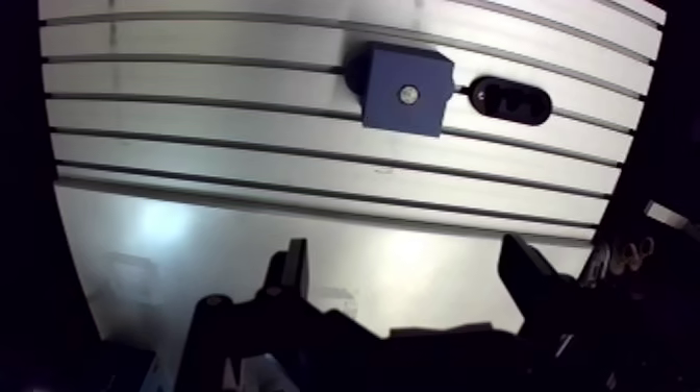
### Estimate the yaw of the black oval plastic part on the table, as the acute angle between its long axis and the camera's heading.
Roughly 82°

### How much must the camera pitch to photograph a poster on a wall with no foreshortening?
Roughly 63°

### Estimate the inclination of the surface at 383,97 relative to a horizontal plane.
Roughly 2°

